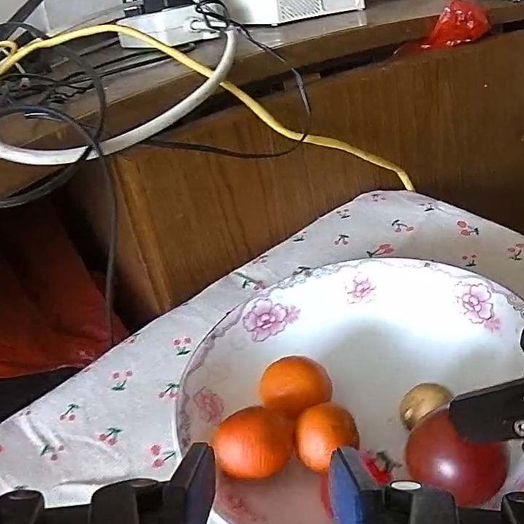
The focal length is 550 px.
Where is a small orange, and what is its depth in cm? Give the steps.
Position in the image: (327, 429)
Edge pixels: (297, 454), (350, 413)
Span in pixels = √((350 − 297)² + (454 − 413)²) = 67 px
Physical span ≈ 2.8 cm
Distance = focal length × physical span / span in pixels = 550 × 2.8 / 67 = 23.0 cm
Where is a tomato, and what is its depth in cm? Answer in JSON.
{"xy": [473, 471], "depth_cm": 19.2}
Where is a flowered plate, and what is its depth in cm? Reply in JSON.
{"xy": [387, 327], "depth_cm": 29.7}
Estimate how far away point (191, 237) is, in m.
0.349
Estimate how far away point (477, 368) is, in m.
0.264
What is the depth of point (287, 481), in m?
0.234
